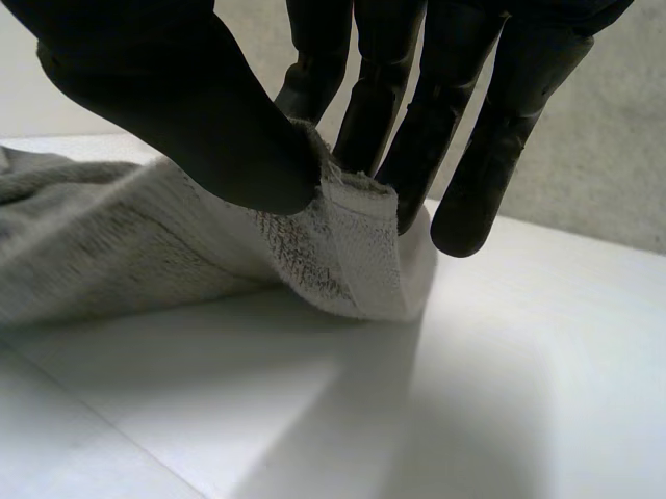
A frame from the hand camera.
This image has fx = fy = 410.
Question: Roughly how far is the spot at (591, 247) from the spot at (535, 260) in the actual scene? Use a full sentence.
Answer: The distance from the spot at (591, 247) to the spot at (535, 260) is 0.102 metres.

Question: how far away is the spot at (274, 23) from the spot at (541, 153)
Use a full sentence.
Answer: The straight-line distance between the spot at (541, 153) and the spot at (274, 23) is 0.479 metres.

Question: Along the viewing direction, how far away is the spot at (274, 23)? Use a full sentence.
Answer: In this image, the depth of the spot at (274, 23) is roughly 0.693 metres.

